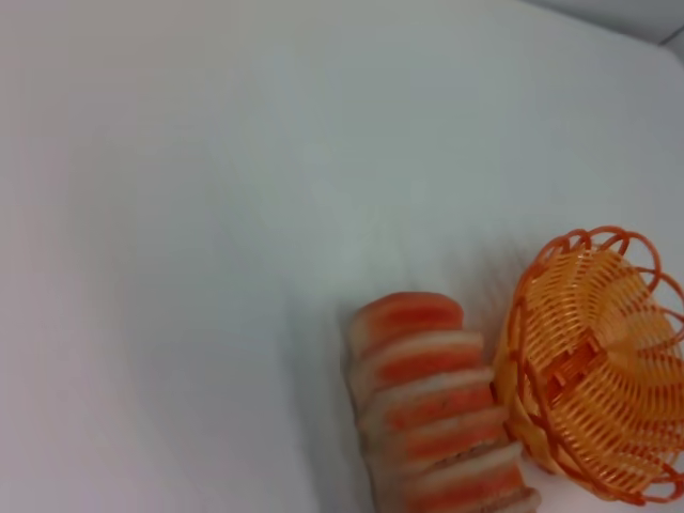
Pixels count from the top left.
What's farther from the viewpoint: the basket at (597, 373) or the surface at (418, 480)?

basket at (597, 373)

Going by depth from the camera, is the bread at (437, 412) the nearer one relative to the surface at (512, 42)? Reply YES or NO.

YES

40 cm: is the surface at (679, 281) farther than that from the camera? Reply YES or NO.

YES

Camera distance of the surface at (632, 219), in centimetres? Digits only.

48.6

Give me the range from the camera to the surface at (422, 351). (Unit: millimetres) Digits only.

237

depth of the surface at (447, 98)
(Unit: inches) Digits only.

15.9

